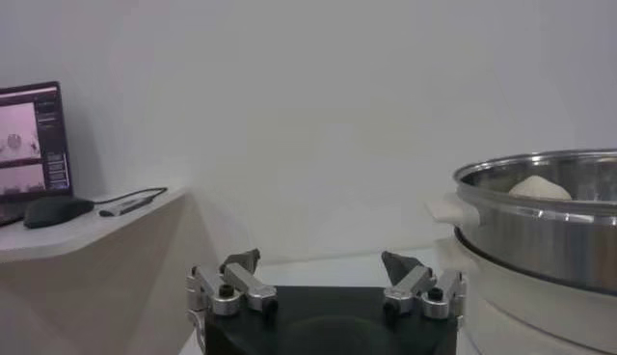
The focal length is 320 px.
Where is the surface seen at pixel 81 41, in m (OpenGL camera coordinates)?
(-0.515, 0.307, -0.706)

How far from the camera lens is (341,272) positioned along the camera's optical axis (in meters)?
0.647

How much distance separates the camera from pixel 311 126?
27.20 inches

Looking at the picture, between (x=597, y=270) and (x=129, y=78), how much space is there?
0.837 metres

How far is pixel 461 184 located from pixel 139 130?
2.235 ft

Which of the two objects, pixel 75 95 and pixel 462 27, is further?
pixel 75 95

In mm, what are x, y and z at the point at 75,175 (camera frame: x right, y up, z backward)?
(-563, 9, -753)

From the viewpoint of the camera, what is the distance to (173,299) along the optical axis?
78.6cm

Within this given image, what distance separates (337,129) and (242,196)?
0.263 meters

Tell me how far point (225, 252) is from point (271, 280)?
0.160m

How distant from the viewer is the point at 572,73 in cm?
63.2

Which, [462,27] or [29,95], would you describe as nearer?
[462,27]

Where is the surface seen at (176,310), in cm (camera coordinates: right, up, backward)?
(-33.4, -32.9, -79.1)

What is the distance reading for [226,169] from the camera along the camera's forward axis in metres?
0.721

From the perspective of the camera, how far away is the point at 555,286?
26.9 centimetres

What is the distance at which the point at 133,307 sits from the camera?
0.800m

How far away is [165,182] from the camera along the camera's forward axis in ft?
2.420

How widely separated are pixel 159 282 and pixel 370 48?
73.6 cm

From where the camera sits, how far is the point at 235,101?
69.6 centimetres

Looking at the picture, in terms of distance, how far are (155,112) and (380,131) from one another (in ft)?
1.654

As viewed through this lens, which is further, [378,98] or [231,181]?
[231,181]
